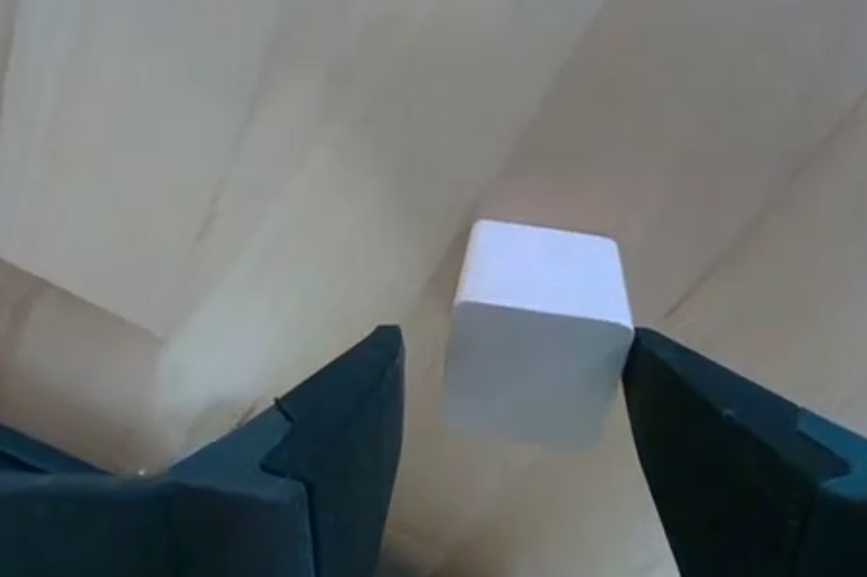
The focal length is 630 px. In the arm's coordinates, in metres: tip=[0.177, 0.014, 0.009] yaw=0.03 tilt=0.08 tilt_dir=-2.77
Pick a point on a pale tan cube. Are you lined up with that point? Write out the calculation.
Pale tan cube: at (535, 330)
Going straight down, the gripper lands at: (511, 364)
Error right in the image ≈ 0.004 m
Error up in the image ≈ 0.011 m
Image right, in the arm's axes = (cos(yaw), sin(yaw)) = (cos(0.03), sin(0.03)) = (1.000, 0.030)
Image up, in the arm's axes = (-sin(yaw), cos(yaw)) = (-0.030, 1.000)
Move = error right · image right + error up · image up = 0.004 · (1.000, 0.030) + 0.011 · (-0.030, 1.000) = (0.004, 0.011) m
Target = tip + move = (0.177, 0.014) + (0.004, 0.011) = (0.181, 0.025) m
Length of the move = √(0.004² + 0.011²) = 0.012 m
Lined up (within 0.02 m)? 0.012 < 0.02, so yes
